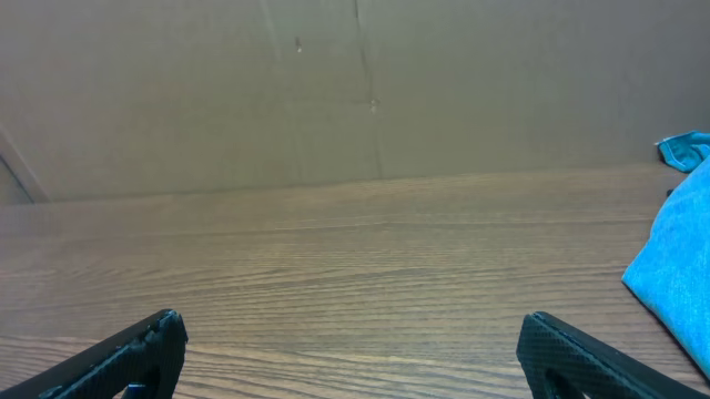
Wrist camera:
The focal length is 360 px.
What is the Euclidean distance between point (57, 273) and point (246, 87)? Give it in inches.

15.9 in

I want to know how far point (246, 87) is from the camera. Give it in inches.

24.0 in

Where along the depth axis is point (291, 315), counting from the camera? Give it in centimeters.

36.8 cm

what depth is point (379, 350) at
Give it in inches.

12.3 in

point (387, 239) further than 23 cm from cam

yes

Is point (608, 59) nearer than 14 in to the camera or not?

no

